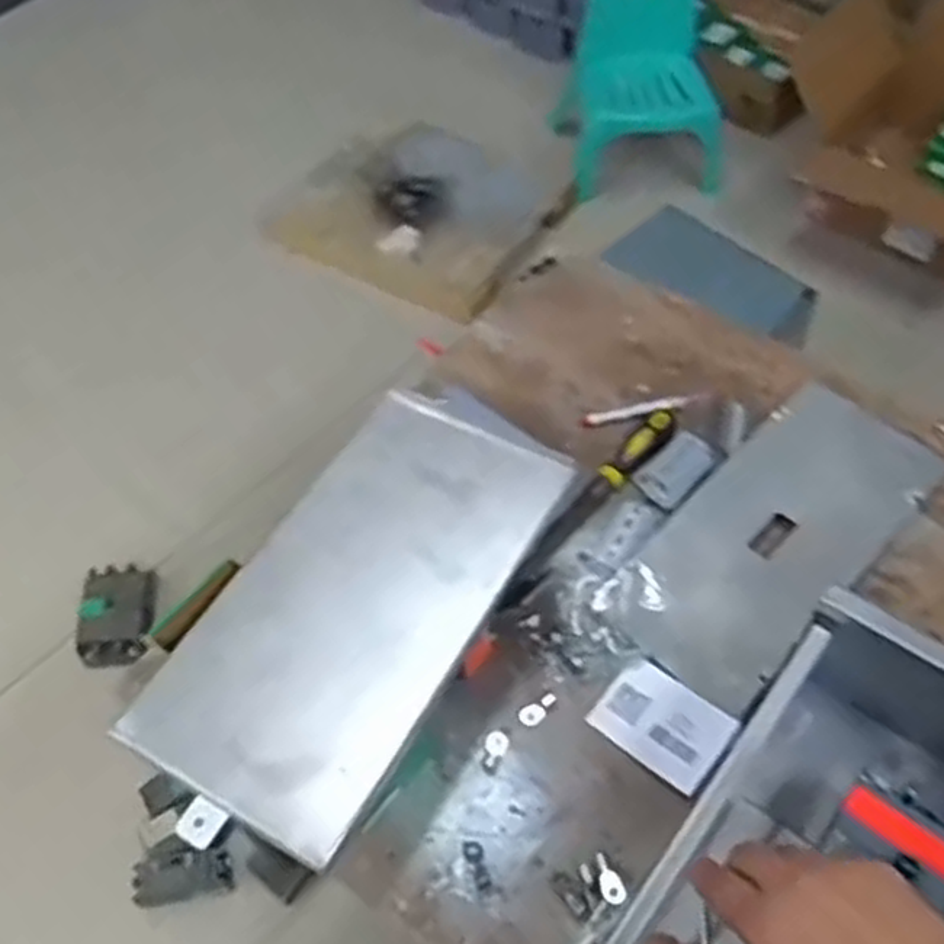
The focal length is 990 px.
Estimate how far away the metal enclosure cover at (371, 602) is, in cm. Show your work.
Edge pixels: (485, 406), (217, 805)
Physical span ≈ 39.6 cm
Apparent span = sqrt((485 - 217)^2 + (805 - 406)^2) = 481 px
Distance from the camera = focal length * physical span / apparent span = 990 * 39.6 / 481 = 81.5 cm
